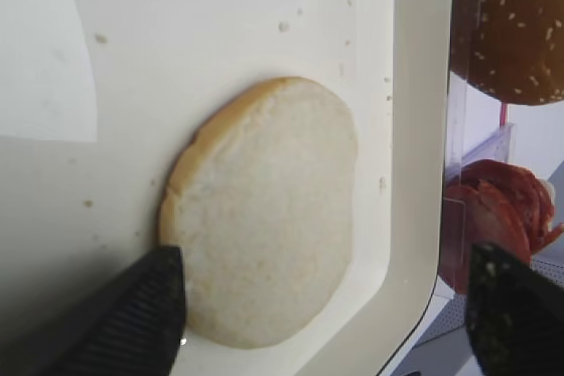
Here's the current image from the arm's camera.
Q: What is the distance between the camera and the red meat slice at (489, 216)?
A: About 25.0 centimeters.
